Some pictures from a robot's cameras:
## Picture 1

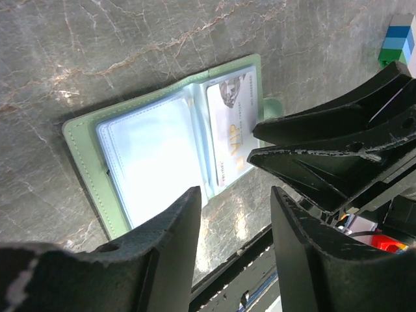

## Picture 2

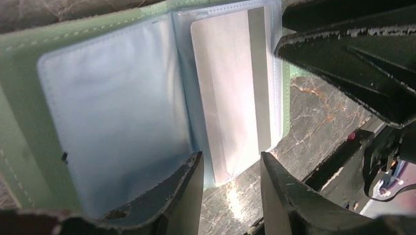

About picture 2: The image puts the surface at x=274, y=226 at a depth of 9.2 cm.
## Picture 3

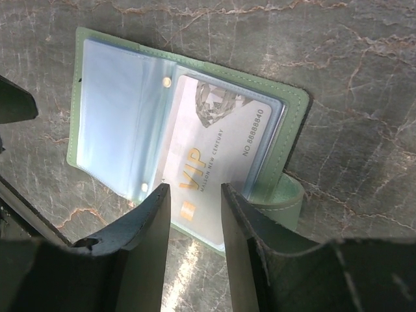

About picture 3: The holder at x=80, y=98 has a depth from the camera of 19.8 cm.
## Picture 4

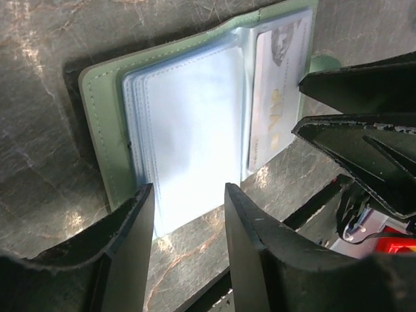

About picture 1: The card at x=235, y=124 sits 22.8 cm from the camera.
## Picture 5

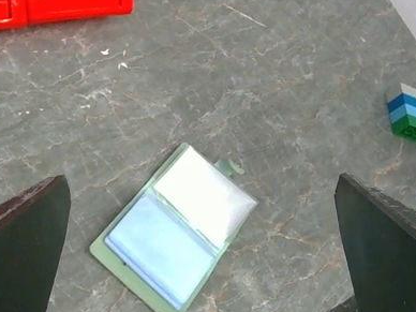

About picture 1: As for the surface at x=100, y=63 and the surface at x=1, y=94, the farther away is the surface at x=100, y=63.
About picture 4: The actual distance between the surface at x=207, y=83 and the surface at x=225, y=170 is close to 5.9 cm.
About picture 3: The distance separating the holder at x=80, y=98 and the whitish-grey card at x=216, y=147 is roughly 11.2 cm.
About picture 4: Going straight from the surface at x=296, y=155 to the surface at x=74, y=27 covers 21.1 cm.
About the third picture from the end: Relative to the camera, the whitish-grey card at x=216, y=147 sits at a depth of 15.2 cm.
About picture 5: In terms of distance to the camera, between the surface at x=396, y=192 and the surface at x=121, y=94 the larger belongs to the surface at x=396, y=192.
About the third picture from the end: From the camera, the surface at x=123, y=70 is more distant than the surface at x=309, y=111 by 3.8 cm.
